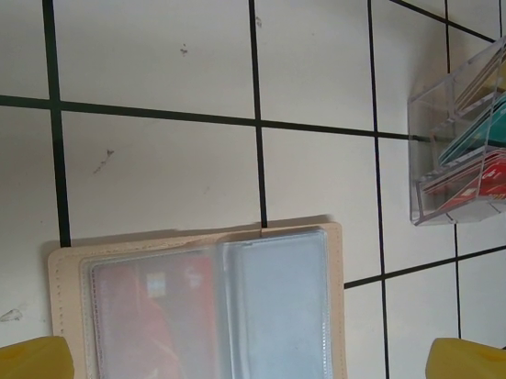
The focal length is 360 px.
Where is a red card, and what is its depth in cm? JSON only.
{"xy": [150, 344], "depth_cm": 15.9}
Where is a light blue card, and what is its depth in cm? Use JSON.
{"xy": [278, 317], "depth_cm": 19.4}
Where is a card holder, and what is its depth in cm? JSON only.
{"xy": [200, 339], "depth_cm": 17.2}
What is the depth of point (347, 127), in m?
0.23
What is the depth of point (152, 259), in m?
0.16
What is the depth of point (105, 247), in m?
0.15
